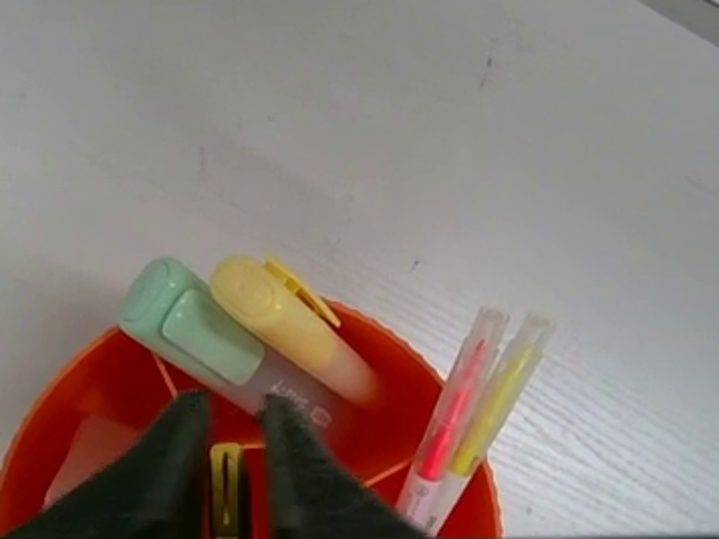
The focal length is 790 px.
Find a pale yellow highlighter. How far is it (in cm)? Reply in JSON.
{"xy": [268, 300], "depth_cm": 18.8}
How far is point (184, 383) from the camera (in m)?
0.232
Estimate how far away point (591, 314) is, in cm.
33.8
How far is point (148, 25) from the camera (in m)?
0.331
